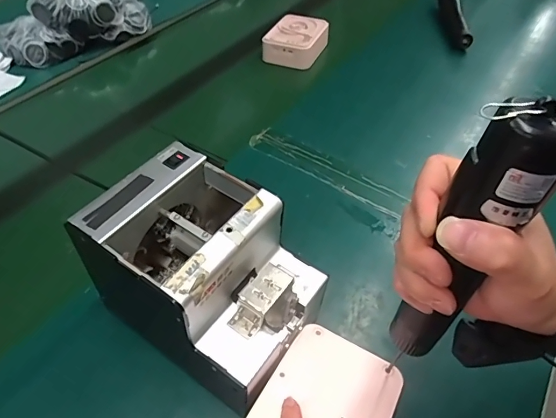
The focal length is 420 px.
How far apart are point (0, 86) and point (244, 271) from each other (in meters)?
0.614

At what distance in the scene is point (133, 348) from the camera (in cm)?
41.3

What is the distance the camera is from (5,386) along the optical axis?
39.4 centimetres

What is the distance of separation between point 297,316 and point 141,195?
167 mm

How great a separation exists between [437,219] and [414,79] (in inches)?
24.13

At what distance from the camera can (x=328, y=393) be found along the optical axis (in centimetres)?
34.6

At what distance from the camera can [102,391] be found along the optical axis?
0.389 m

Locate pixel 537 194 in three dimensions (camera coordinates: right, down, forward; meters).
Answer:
(0.117, -0.006, 0.191)

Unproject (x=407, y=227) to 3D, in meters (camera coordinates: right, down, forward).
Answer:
(0.076, 0.011, 0.250)

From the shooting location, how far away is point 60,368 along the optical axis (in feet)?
1.318

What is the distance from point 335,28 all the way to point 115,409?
1.537 metres

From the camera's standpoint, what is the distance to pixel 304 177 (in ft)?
1.904

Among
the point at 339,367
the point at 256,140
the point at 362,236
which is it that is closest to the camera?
the point at 339,367

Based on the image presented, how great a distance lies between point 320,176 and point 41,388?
1.308 feet

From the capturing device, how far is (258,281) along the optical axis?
1.148ft

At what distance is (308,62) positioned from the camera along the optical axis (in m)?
0.780

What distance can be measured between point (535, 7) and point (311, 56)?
65.5 centimetres

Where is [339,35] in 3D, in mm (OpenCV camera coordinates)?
(238, -670, 1645)

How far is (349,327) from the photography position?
43.7 centimetres

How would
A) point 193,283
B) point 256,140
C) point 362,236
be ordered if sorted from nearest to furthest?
point 193,283
point 362,236
point 256,140

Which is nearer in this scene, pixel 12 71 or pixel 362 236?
pixel 362 236

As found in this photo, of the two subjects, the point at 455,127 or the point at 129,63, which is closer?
the point at 455,127

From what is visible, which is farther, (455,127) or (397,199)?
(455,127)
